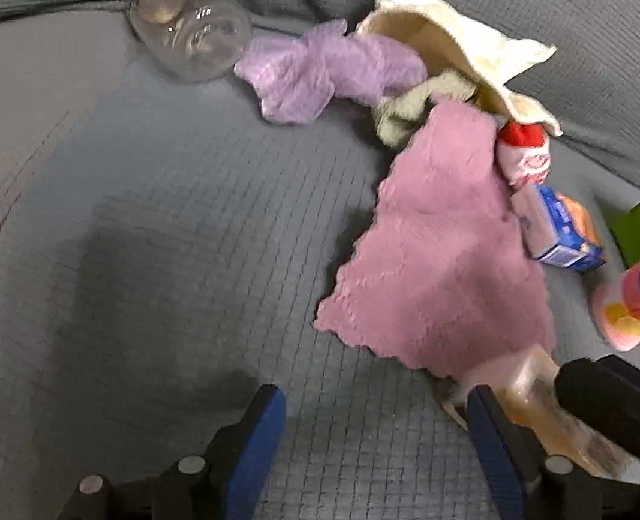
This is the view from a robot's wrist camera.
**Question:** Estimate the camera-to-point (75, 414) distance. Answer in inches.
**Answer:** Somewhere near 4.3 in.

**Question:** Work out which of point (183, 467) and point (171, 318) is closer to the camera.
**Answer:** Pretty sure it's point (183, 467).

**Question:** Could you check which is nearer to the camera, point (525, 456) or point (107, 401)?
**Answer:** Point (525, 456).

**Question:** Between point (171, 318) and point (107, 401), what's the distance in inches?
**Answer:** Straight line: 1.7 in.

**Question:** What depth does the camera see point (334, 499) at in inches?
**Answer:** 4.6 in or so.

